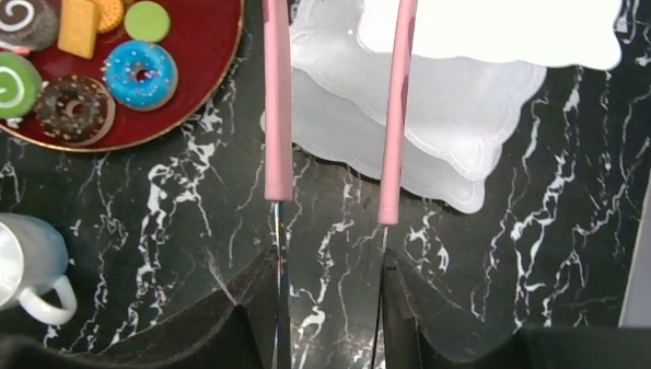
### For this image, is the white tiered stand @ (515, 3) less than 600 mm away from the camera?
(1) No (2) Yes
2

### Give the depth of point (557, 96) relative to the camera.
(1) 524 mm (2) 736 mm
1

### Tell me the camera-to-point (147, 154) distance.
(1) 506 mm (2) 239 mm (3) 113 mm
1

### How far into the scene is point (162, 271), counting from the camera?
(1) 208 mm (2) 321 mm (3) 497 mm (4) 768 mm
3

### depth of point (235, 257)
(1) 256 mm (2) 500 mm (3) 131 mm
2

